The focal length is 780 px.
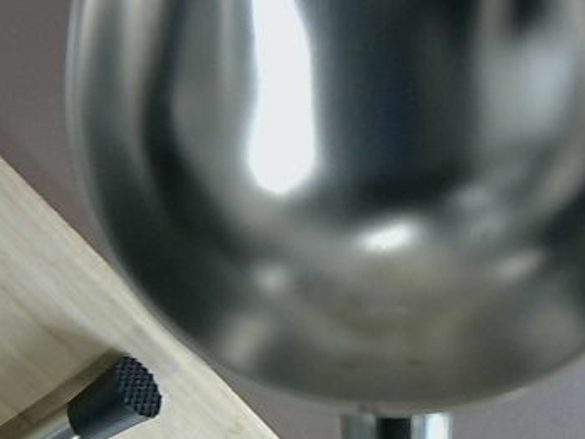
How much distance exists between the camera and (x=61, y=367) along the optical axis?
1.253ft

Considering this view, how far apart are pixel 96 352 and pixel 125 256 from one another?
0.26 m

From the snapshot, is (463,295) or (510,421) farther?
(510,421)

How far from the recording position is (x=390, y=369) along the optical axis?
4.75 inches

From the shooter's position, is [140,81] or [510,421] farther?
[510,421]

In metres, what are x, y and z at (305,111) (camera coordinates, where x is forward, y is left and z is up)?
(0.133, -0.002, 0.018)

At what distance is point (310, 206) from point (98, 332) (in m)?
0.26

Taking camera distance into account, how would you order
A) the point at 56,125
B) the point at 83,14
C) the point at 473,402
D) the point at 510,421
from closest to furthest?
1. the point at 473,402
2. the point at 83,14
3. the point at 56,125
4. the point at 510,421

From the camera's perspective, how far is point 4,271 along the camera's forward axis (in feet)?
1.17

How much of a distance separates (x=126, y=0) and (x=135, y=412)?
0.869 ft

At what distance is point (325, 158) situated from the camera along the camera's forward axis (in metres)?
0.13

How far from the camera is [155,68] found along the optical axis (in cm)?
13.4

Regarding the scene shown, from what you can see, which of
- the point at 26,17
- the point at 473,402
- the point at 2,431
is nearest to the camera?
the point at 473,402

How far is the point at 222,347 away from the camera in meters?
0.13

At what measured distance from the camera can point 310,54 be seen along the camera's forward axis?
0.13 m

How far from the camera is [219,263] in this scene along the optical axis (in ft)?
0.43

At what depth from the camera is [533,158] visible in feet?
0.43

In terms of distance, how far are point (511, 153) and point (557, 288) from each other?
0.02 m

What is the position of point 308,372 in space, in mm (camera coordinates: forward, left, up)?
(122, -3, -24)

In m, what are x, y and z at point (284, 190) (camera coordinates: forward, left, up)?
(0.134, 0.001, 0.005)

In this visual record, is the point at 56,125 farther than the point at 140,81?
Yes
